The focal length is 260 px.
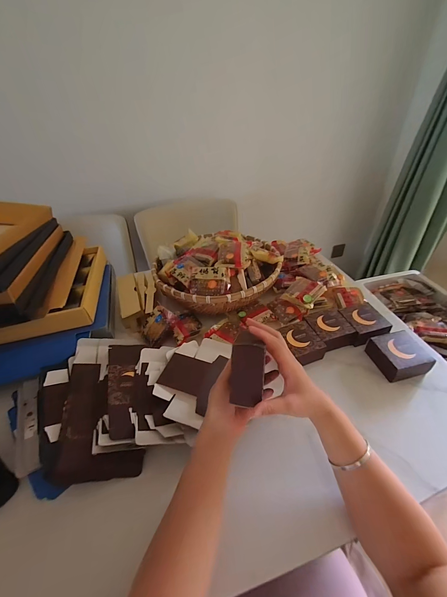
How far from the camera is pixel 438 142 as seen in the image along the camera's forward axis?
1022mm

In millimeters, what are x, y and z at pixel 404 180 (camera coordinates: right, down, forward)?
(829, -540, 1196)

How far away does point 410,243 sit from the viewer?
1.22 meters

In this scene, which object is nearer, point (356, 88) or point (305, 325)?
point (305, 325)

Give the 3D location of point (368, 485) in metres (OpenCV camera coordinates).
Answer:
(0.193, 0.248, 0.346)

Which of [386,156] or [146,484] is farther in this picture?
[386,156]

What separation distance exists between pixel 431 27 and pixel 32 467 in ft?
6.57

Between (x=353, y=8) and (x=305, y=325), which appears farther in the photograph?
(x=353, y=8)

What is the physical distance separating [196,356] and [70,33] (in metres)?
1.33

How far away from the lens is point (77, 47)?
3.379 feet

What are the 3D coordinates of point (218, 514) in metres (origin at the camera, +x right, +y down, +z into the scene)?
(-0.007, 0.291, 0.353)

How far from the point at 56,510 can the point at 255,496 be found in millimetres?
322

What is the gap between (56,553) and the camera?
15.27 inches

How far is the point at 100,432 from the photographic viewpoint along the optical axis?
43.0cm

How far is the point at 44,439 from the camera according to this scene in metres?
0.44

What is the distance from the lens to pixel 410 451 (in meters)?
0.45

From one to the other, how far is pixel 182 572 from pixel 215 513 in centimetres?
6.7

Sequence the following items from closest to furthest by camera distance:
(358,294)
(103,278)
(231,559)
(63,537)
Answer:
1. (231,559)
2. (63,537)
3. (358,294)
4. (103,278)

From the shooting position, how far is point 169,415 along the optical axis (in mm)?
445

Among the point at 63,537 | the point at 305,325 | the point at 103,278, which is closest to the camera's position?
the point at 63,537

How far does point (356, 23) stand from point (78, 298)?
5.506 ft

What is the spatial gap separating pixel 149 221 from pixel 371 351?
1215 millimetres

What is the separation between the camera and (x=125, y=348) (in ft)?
1.83
